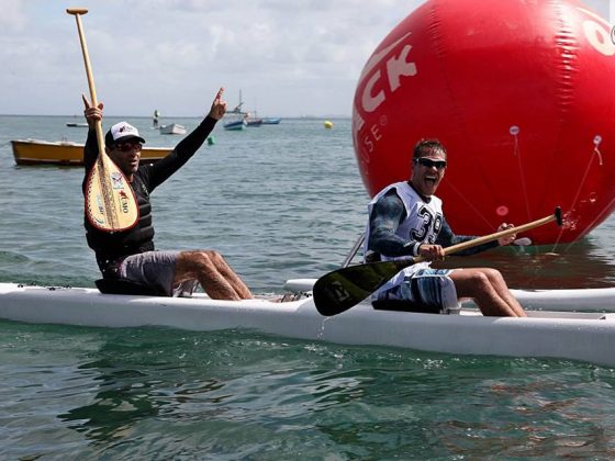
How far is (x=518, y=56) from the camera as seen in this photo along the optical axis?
8.79 meters

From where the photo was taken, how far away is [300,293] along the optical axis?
7.24 m

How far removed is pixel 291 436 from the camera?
4817 millimetres

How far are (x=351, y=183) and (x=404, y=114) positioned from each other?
1514 cm

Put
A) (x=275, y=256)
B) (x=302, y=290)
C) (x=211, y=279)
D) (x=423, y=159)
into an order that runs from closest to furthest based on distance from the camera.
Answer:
(x=423, y=159), (x=211, y=279), (x=302, y=290), (x=275, y=256)

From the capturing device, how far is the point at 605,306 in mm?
7660

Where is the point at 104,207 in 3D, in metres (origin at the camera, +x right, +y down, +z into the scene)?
(-1.43, -0.16, 6.68)

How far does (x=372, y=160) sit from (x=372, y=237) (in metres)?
4.07

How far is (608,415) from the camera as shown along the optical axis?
5.03 metres

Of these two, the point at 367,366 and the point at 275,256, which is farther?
the point at 275,256

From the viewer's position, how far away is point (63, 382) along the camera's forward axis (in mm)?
5849

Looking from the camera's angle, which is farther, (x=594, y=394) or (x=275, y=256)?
(x=275, y=256)

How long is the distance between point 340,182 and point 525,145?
1601 cm

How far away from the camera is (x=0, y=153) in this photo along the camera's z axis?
131ft

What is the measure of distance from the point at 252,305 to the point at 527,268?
4.18 meters

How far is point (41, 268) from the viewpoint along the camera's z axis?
1050 cm

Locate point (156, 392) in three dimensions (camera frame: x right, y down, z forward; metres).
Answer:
(-0.89, 0.95, 5.57)

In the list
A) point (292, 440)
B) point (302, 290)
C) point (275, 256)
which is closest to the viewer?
point (292, 440)

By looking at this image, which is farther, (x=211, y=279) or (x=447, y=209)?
(x=447, y=209)

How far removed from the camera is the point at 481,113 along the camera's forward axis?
8.81 metres

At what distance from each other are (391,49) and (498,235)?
4.08m

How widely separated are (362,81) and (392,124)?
90 cm

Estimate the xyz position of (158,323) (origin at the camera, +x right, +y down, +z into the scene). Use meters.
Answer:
(-1.08, 0.68, 6.90)
